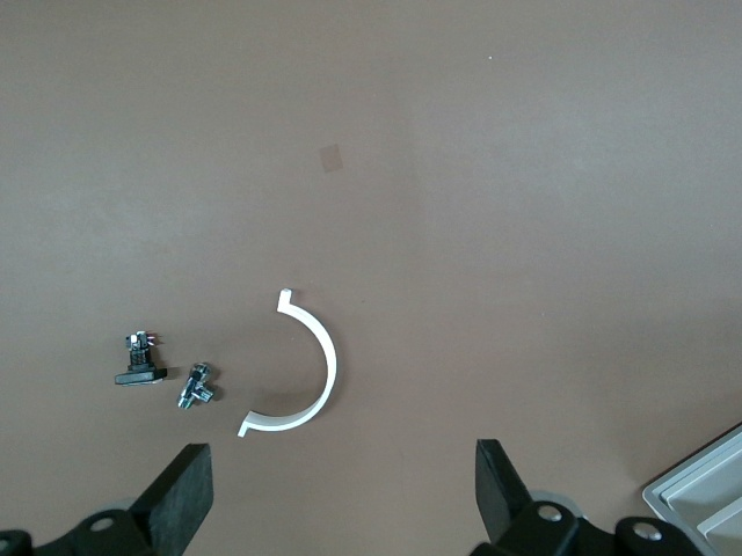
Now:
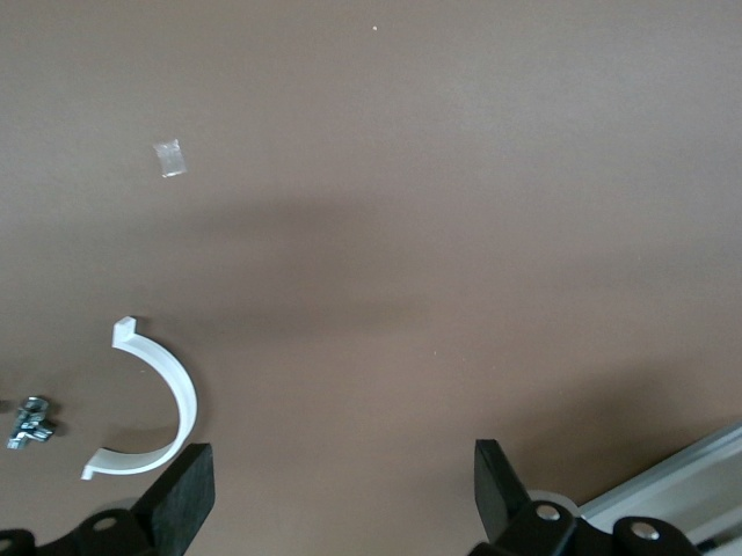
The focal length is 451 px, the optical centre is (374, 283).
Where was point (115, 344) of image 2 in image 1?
[276, 311]
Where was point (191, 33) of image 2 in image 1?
[354, 67]
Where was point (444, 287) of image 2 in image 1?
[548, 255]
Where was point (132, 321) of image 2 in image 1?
[289, 292]
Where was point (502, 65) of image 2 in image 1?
[586, 79]
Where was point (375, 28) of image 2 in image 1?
[490, 57]
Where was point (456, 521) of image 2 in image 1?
[566, 480]
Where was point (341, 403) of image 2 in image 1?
[462, 362]
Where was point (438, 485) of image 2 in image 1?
[549, 442]
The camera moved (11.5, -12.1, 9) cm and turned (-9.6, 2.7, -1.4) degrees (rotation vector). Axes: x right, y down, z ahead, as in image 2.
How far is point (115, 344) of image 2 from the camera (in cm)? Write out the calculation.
In image 1: (276, 311)
Lens distortion: small
With the camera's turn undone = (276, 311) rotated by (9.6, -2.7, 1.4) degrees = (253, 232)
Disparity in x = 253 - 115 = 138 px
Pixels from centre = 253 - 374 = -121 px
Depth = (focal length · move right - pixels from centre · move ahead) / disparity = (451 · 11.5 - (-121) · 9) / 138 = (5186.5 - (-1089)) / 138 = 6275.5 / 138 = 45.5 cm
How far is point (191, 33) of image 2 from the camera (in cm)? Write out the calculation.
In image 1: (354, 67)
Lens distortion: small
With the camera's turn undone = (354, 67) rotated by (9.6, -2.7, 1.4) degrees = (336, -37)
Disparity in x = 336 - 191 = 145 px
Pixels from centre = 336 - 374 = -38 px
Depth = (focal length · move right - pixels from centre · move ahead) / disparity = (451 · 11.5 - (-38) · 9) / 145 = (5186.5 - (-342)) / 145 = 5528.5 / 145 = 38.1 cm
